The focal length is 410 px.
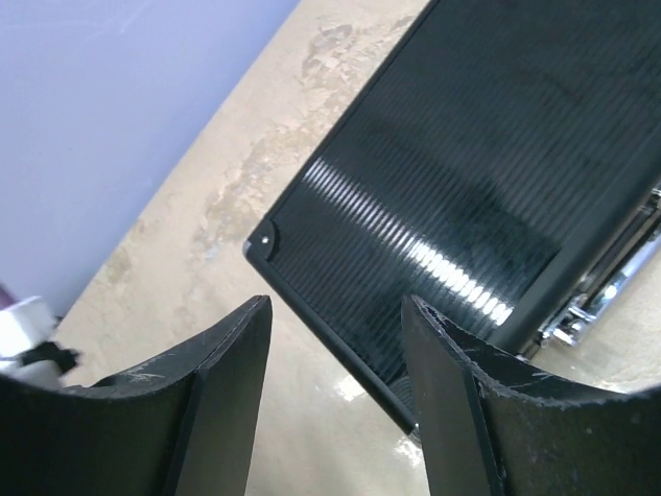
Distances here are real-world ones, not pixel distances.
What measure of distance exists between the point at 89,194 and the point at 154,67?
0.175 metres

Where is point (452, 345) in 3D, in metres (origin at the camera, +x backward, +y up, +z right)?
(-0.094, -0.023, 0.028)

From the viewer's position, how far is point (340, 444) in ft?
0.958

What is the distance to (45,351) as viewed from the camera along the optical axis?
0.511ft

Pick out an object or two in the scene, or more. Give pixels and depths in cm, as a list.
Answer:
- big flat black case [486, 155]: 24.5 cm

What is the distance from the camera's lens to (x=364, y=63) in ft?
1.354

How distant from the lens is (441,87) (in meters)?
0.279

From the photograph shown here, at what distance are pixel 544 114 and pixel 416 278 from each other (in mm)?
121

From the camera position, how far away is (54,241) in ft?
1.705

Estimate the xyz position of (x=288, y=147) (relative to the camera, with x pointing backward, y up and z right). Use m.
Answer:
(-0.428, 0.104, -0.043)

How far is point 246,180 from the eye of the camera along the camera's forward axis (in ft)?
1.456

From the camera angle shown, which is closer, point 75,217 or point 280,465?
point 280,465

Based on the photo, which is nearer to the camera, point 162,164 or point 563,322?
point 563,322

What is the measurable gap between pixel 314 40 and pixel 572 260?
38.5 centimetres

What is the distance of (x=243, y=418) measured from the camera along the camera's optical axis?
109 mm

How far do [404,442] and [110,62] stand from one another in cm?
48.0

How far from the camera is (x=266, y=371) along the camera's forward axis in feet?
1.136

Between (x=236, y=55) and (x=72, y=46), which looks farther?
(x=236, y=55)
